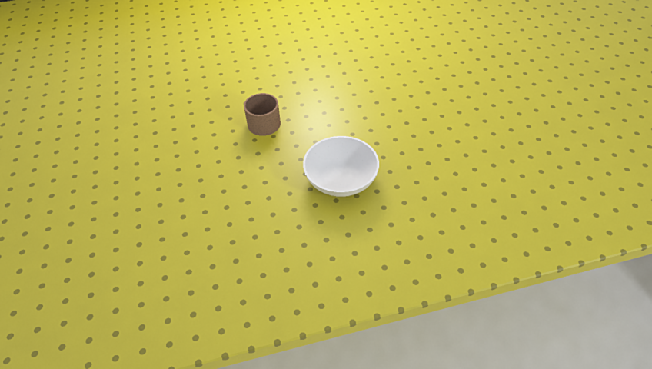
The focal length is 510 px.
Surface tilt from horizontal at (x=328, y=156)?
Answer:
41 deg
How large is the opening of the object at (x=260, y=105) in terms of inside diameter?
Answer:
55 millimetres
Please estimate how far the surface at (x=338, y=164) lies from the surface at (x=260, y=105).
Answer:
195 millimetres
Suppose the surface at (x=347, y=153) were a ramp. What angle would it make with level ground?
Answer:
44 deg
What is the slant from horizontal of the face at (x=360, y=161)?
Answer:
39 deg
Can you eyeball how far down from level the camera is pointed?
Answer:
50 deg
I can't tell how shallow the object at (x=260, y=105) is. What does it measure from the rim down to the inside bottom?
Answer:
44 millimetres
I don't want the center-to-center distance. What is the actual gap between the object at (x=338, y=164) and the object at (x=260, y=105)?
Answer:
102 millimetres
